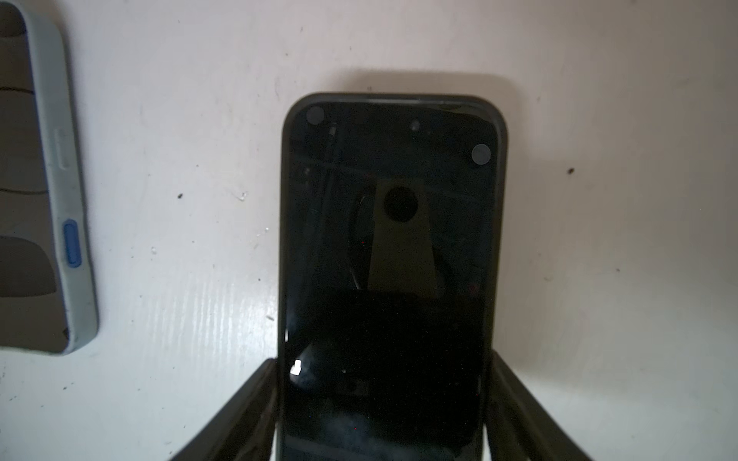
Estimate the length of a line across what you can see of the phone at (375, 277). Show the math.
Physical size ~ 7.3 cm
Opposite edges: (279, 275), (495, 281)
Size in the image = sqrt((495 - 279)**2 + (281 - 275)**2) = 216 px
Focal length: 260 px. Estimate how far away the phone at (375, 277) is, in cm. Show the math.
Depth = focal length * physical size / size in the image = 260 * 7.3 / 216 = 8.8 cm
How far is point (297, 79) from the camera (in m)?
0.105
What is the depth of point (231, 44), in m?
0.106
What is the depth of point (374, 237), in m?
0.087
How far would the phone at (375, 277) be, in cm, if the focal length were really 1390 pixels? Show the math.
Depth = focal length * physical size / size in the image = 1390 * 7.3 / 216 = 47.0 cm
